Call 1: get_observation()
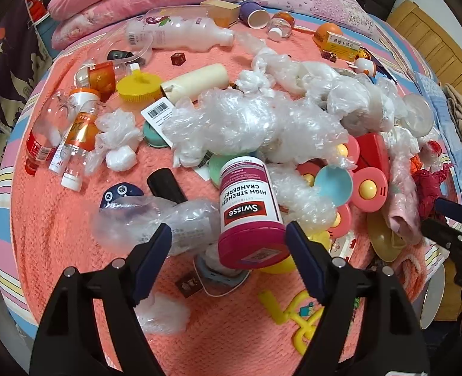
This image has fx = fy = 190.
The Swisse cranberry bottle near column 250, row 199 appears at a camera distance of 13.7 centimeters.
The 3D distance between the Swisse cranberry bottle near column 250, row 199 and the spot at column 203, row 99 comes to 9.7 centimeters.
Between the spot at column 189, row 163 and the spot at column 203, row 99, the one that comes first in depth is the spot at column 203, row 99.
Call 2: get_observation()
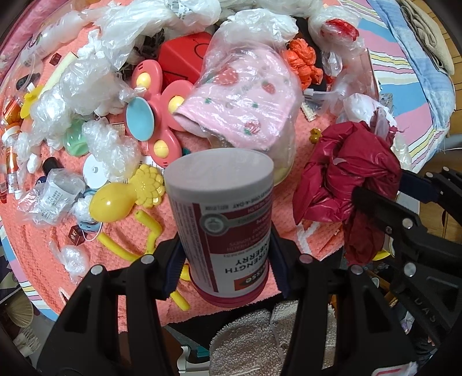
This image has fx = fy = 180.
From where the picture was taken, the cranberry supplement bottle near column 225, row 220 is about 6.9 centimeters away.
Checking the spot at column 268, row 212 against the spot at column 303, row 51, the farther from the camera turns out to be the spot at column 303, row 51.
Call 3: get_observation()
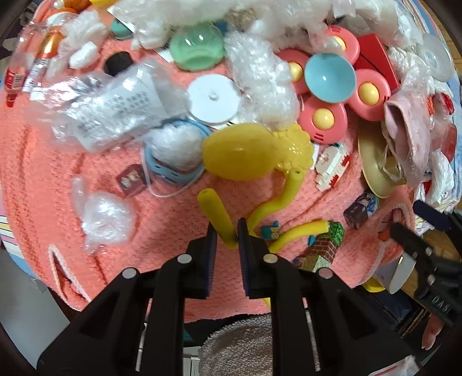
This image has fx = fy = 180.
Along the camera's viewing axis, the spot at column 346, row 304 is 4.3 centimeters out.
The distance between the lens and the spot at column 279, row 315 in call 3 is 4.2 centimeters.
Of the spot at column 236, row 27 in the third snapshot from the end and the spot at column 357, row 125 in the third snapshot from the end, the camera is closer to the spot at column 357, row 125 in the third snapshot from the end.
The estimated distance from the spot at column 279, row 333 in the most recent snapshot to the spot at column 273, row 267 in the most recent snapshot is 3.0 centimeters.
